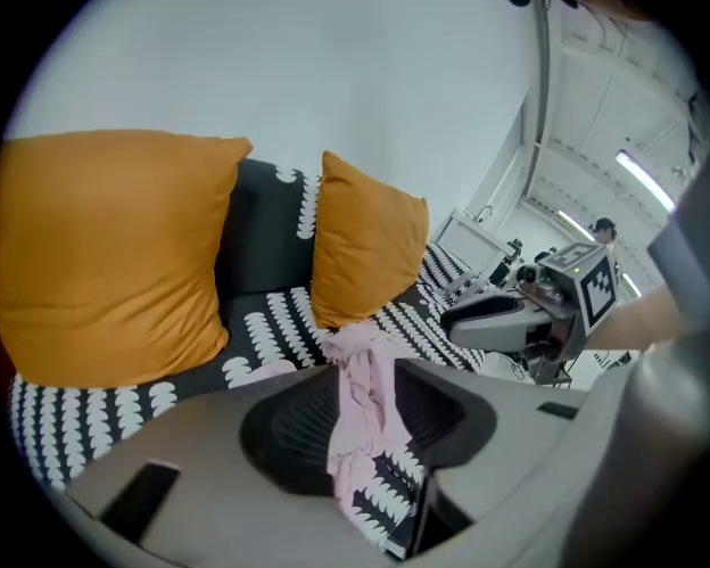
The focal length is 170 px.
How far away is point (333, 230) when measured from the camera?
344 mm

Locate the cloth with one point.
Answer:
[361,390]

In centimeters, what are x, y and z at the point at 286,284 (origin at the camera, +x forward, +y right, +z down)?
(46.2, -19.3, 0.0)

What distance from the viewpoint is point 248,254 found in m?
0.370

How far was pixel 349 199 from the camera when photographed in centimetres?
32.3

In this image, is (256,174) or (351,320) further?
(351,320)

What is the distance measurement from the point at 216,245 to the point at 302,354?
26.0 cm

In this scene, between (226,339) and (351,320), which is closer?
(226,339)

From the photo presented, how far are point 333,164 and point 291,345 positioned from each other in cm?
38.2

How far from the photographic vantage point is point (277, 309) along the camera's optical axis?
1.335 feet

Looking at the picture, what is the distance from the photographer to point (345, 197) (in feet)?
1.053

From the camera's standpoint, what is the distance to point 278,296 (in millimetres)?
439

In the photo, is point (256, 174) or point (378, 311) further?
point (378, 311)

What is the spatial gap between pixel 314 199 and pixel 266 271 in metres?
0.218

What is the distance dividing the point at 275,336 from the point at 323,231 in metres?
0.247

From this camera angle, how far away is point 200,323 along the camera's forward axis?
228 millimetres

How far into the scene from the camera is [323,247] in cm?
35.9

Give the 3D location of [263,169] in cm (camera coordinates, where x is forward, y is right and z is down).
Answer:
(30.1, -19.6, -24.5)
